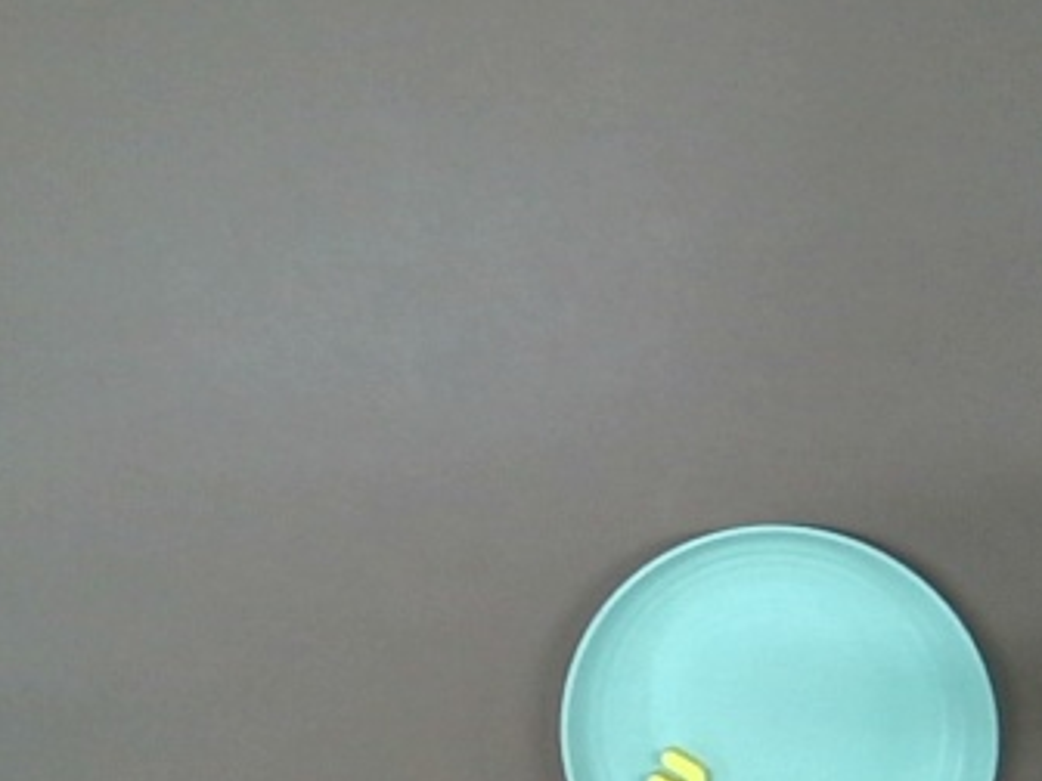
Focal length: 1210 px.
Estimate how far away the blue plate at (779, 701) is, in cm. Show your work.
Real size ≈ 19.8 cm
Opposite edges: (562, 736), (997, 736)
Size in pixels = 997 - 562 = 435 px
Distance = focal length × real size / size in pixels = 1210 × 19.8 / 435 = 55.1 cm
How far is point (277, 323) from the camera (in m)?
0.589
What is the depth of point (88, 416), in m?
0.610
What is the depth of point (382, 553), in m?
0.596
